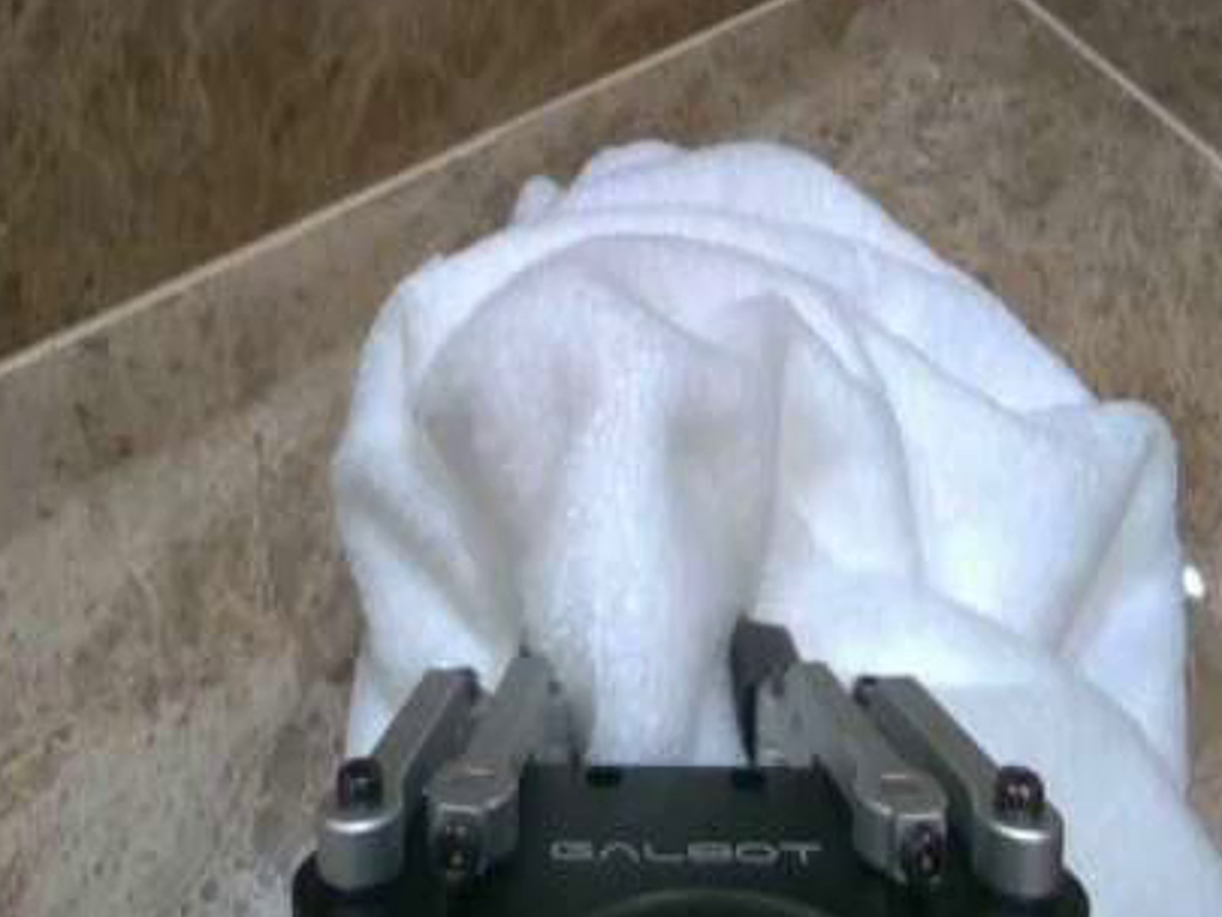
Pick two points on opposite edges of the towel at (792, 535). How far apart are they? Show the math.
Real span: about 20.1 cm
Edge pixels: (360, 368), (1184, 688)
Span in pixels = sqrt((1184 - 360)^2 + (688 - 368)^2) = 884 px
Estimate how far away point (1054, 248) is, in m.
0.408
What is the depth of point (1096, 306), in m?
0.394
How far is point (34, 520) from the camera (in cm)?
27.7
